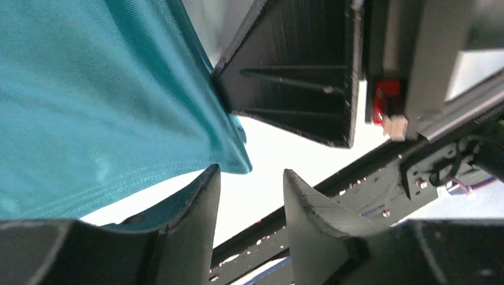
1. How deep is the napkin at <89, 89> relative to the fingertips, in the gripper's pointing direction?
0.030 metres along the approach axis.
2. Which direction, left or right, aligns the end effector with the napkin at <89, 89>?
For the napkin at <89, 89>, it's left.
